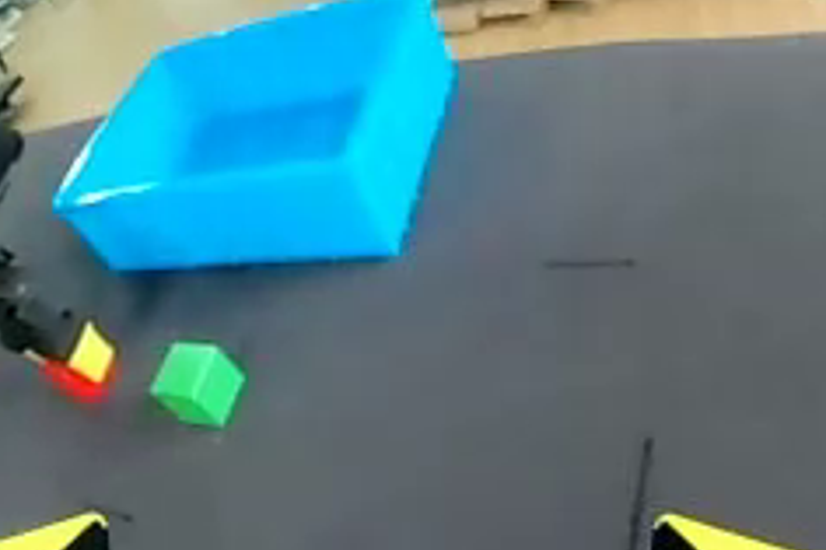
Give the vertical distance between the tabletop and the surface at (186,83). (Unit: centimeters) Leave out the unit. 4.9
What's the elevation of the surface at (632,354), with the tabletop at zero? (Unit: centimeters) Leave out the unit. 0.0
